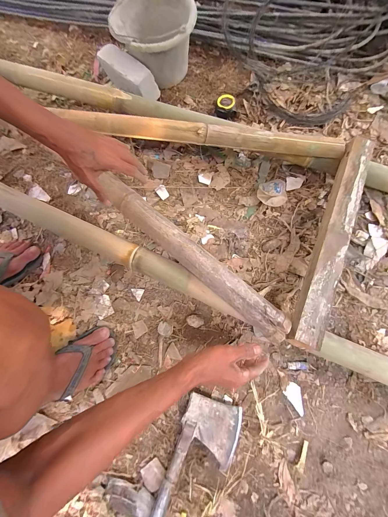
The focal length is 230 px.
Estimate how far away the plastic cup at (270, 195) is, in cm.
64.6
